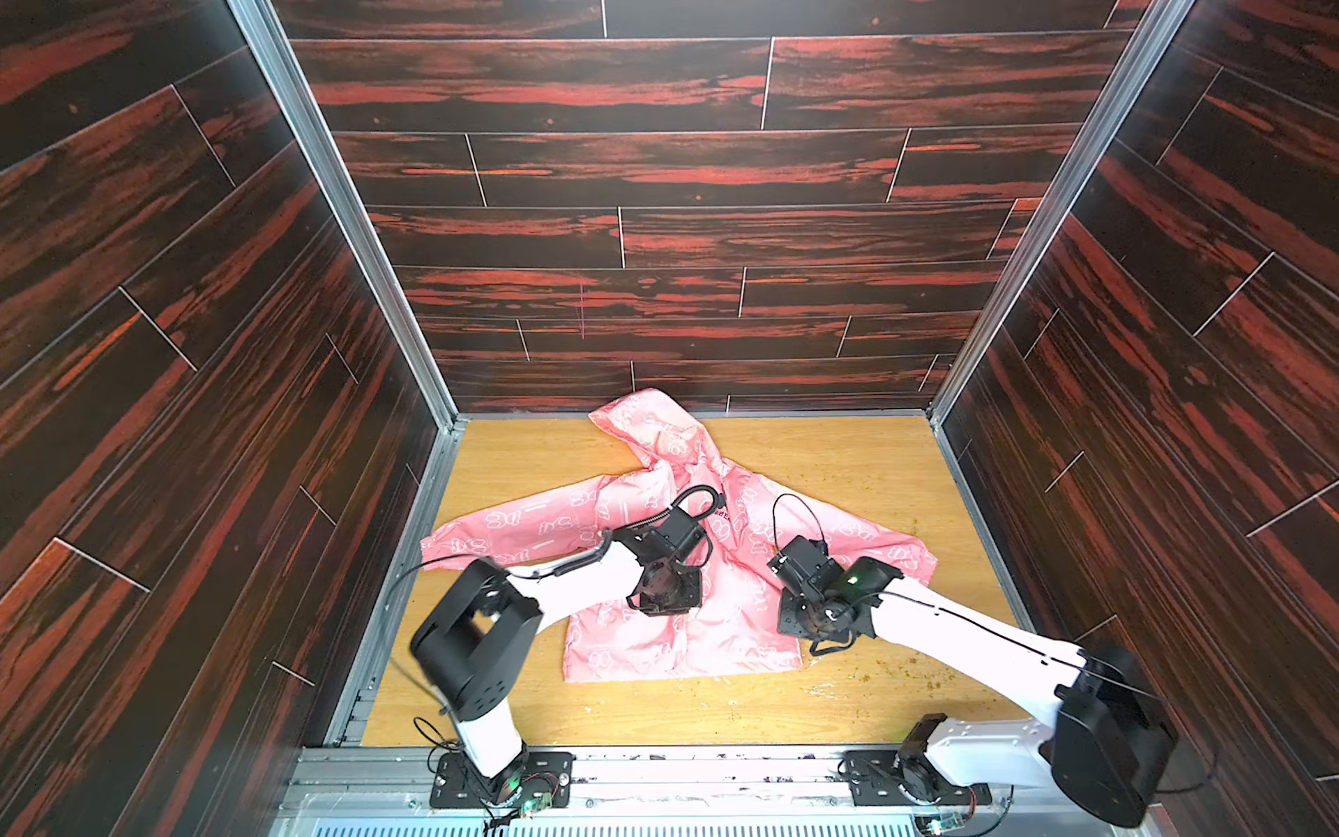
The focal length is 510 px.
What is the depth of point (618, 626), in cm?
89.4
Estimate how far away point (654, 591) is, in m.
0.69
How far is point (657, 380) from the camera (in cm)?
119.1
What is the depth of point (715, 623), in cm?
89.7
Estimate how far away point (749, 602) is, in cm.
91.9
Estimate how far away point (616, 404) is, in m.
1.14
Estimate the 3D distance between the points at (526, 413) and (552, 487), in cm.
25.7
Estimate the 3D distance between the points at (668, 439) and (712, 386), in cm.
16.1
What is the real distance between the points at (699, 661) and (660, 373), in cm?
61.4
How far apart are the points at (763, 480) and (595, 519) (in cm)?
35.1
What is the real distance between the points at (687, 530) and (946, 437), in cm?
85.0
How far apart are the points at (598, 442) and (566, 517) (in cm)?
21.9
